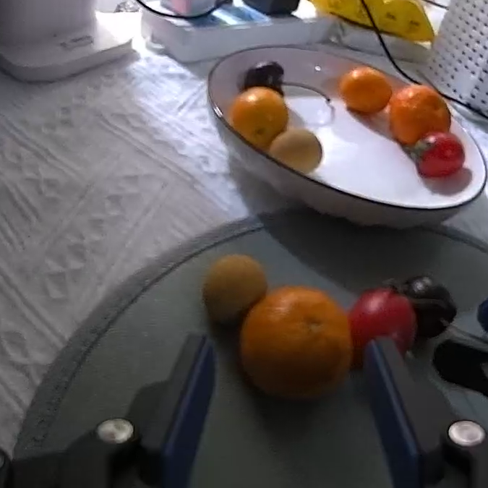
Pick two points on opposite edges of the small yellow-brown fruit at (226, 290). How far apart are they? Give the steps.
Physical size: about 2.7 cm
Endpoints: (205, 312), (257, 260)
Apparent size = sqrt((257 - 205)^2 + (312 - 260)^2) = 74 px
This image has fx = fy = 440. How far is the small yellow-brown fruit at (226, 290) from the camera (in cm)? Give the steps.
Depth = focal length * physical size / apparent size = 440 * 2.7 / 74 = 16.1 cm
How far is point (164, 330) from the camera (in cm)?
15.8
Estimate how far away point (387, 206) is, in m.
0.193
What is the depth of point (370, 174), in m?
0.254
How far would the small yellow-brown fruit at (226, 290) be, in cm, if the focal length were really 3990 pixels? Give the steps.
Depth = focal length * physical size / apparent size = 3990 * 2.7 / 74 = 145.6 cm
